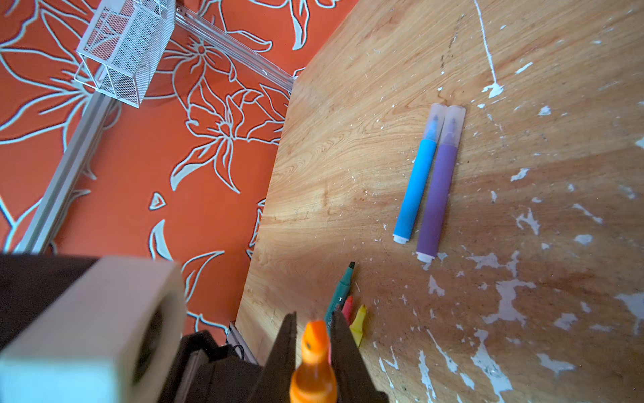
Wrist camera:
Input: Which direction and how far sideways to align the fingertips with the purple pen near (438, 199), in cm?
Output: 11.0 centimetres right
Input: Distance the end effector must still advance to draw even with the blue pen near (416, 188), in cm?
Output: 13.4 centimetres
Input: how far do I still have to push forward to be even with the purple pen near (438, 199)
Use cm.
Output: 11.0 centimetres
Input: Check the distance from my fingertips to the uncapped orange pen near (314, 363). Use cm.
Output: 1.5 centimetres
Input: Estimate the left/right move needed to align the gripper with the blue pen near (416, 188). Use cm.
Output: 10.1 centimetres right
